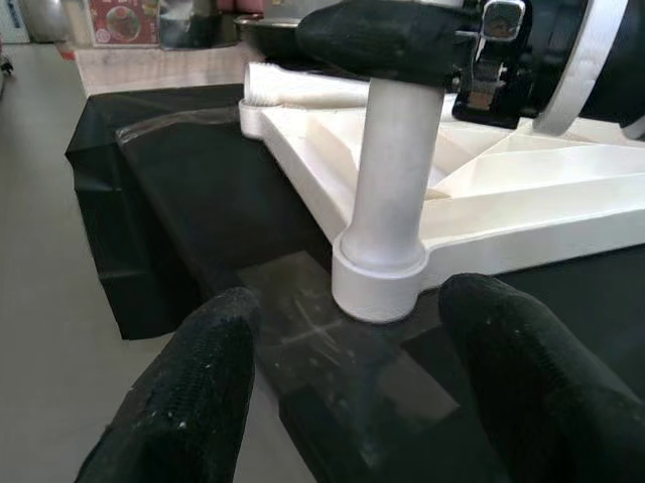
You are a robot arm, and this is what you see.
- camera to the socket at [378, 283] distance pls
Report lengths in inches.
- 8.6 in
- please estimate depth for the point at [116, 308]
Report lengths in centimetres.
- 85.5 cm
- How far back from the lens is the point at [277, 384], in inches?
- 7.9 in
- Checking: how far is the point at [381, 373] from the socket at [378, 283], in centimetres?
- 4.6 cm
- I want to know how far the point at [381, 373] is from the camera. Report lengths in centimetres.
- 20.9 cm
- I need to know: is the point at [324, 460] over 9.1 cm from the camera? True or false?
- true
